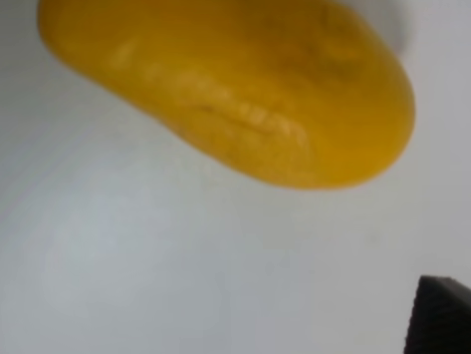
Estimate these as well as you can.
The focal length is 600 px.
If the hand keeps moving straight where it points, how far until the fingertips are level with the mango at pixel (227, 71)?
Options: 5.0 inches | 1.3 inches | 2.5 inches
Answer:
2.5 inches
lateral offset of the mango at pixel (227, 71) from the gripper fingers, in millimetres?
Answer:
Right: 16 millimetres.
